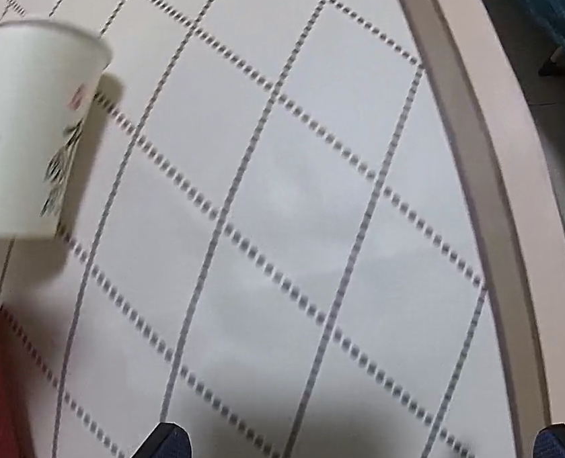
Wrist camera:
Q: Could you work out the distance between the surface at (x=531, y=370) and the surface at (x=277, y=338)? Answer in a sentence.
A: As the crow flies, the surface at (x=531, y=370) to the surface at (x=277, y=338) is 11.4 cm.
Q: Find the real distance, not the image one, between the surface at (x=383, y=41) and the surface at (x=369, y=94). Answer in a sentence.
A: Measured in 3D, the distance from the surface at (x=383, y=41) to the surface at (x=369, y=94) is 3.2 cm.
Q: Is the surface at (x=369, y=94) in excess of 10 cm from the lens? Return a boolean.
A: True
